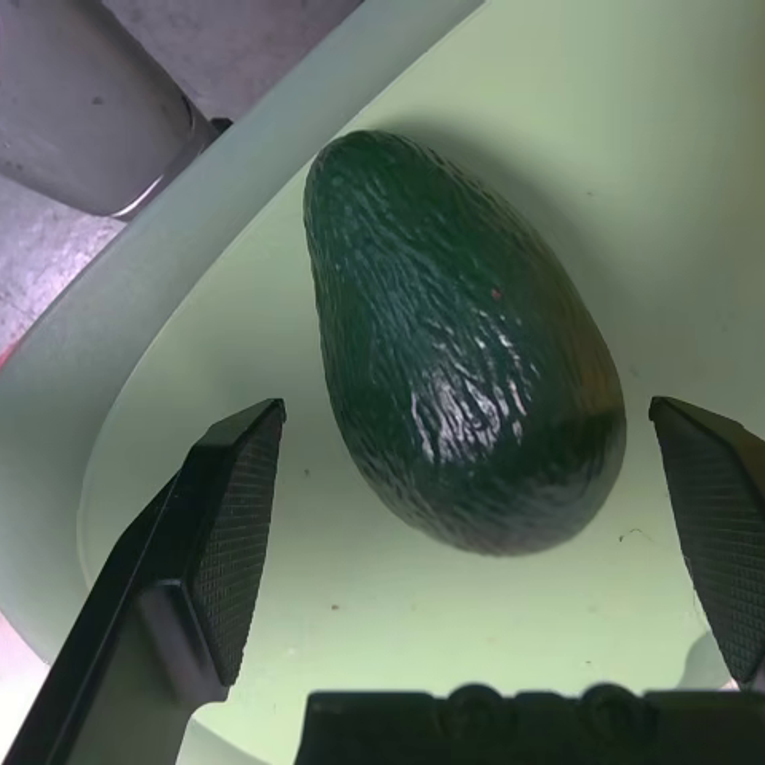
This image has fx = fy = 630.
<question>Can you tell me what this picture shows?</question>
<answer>A dark green avocado lies on a pale green, rounded surface between the two black jaws of a gripper, with a grey object and a greyish floor visible at the upper left.</answer>
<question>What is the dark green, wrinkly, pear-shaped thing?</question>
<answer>It looks like an avocado, possibly an artificial one.</answer>
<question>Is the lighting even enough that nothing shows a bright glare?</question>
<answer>No, there are bright shiny reflections on the wrinkled surface of the dark green object.</answer>
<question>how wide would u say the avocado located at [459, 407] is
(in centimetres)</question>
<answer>5.6 cm.</answer>
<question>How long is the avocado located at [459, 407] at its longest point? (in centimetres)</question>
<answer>9.9 cm.</answer>
